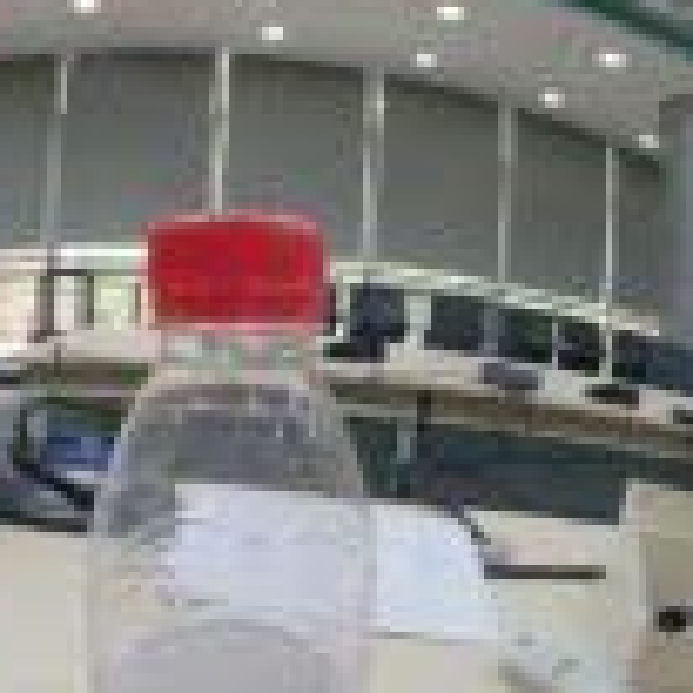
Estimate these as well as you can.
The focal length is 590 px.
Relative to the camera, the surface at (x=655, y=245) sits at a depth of 577.8 cm.
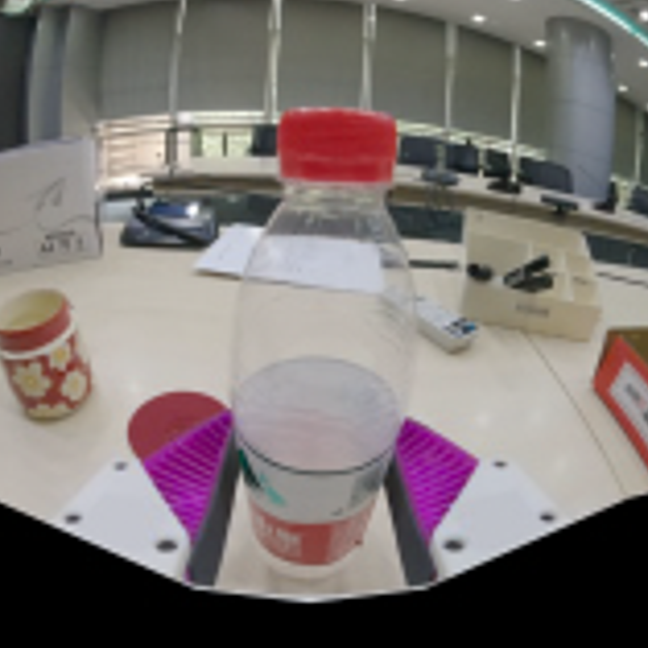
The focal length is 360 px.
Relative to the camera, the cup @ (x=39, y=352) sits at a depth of 21.1 cm.
